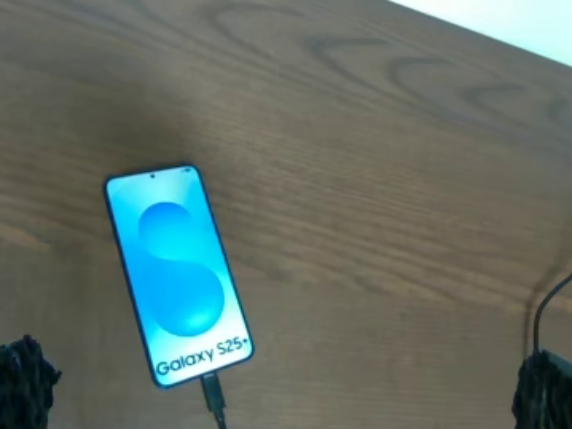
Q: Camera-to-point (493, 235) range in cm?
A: about 52.8 cm
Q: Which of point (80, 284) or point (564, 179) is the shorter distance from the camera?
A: point (80, 284)
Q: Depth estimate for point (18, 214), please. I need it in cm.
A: about 35.6 cm
